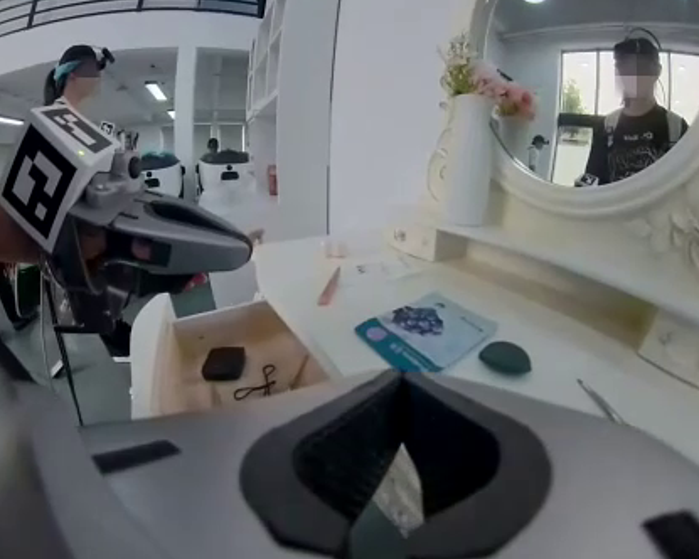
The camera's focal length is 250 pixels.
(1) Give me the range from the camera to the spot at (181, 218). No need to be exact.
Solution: 20 centimeters or so.
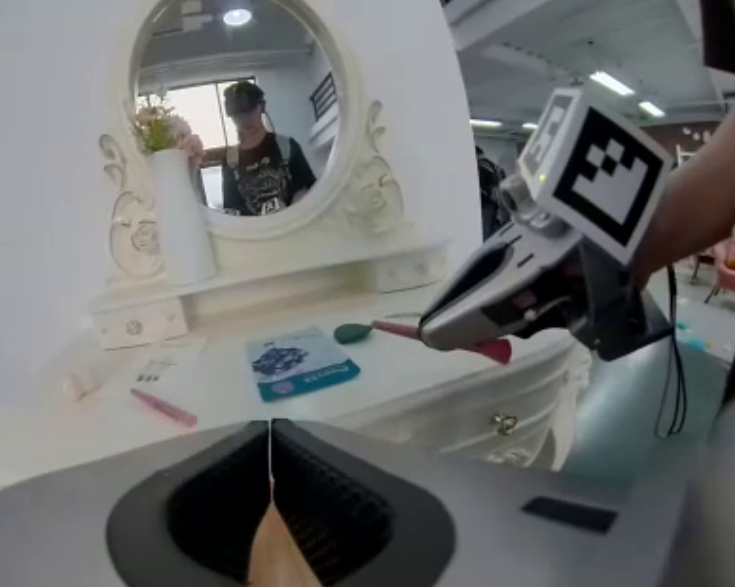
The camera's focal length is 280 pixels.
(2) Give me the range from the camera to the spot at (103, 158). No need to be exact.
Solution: 36 centimeters or so.
